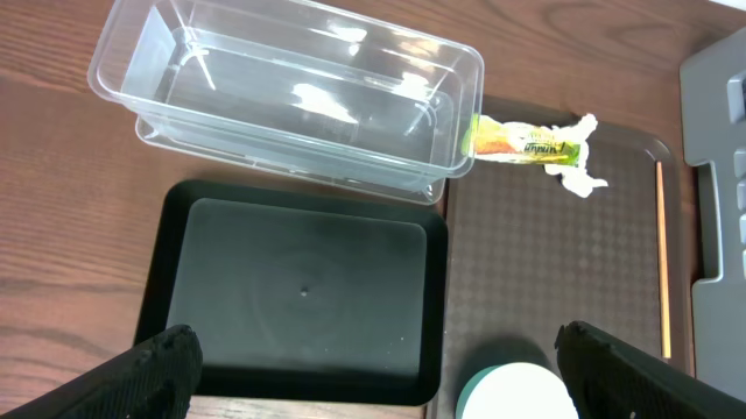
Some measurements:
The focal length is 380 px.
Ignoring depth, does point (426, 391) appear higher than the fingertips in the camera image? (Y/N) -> N
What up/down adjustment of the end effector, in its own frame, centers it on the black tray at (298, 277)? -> down by 158 mm
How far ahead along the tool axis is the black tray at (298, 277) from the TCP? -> approximately 243 mm
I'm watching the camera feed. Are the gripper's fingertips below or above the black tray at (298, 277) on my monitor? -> below
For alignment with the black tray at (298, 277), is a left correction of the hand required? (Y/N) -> Y
